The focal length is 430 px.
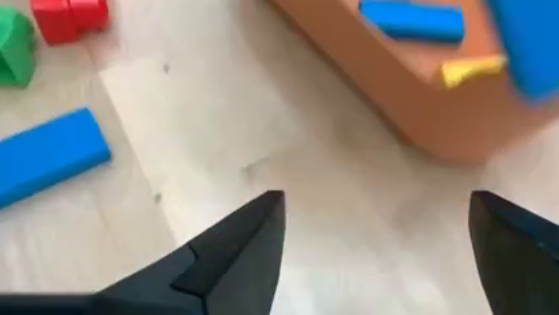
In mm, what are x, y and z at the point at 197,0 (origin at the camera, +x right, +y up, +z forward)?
(-56, 109, 305)

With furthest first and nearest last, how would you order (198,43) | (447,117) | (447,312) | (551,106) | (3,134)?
(198,43) > (3,134) > (447,312) > (447,117) > (551,106)

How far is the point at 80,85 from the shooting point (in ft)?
0.898

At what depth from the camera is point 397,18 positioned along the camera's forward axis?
286 millimetres

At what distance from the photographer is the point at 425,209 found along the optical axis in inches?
9.83

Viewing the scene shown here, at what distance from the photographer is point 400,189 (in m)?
0.254

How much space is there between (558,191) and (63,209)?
28.9cm

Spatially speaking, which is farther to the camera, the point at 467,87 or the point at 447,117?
the point at 447,117

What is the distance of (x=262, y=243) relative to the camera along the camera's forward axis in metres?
0.086

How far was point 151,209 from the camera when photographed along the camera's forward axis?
24.5 centimetres

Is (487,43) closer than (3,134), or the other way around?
(3,134)

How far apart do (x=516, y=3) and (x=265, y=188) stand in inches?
6.61

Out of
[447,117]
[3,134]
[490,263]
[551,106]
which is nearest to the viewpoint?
[490,263]

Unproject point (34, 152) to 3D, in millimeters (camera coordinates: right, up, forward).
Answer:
(-125, 3, 240)

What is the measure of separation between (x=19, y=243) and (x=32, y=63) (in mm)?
107

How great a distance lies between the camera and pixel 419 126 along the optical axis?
9.20 inches

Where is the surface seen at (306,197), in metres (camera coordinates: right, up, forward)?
(0.017, -0.023, 0.250)

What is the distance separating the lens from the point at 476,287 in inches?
9.16

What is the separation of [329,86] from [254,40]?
6.0 centimetres

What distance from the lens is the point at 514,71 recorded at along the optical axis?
0.122 metres

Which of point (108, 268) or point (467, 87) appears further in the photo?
point (108, 268)

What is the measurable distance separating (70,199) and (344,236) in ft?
0.484

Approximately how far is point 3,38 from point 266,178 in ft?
0.523
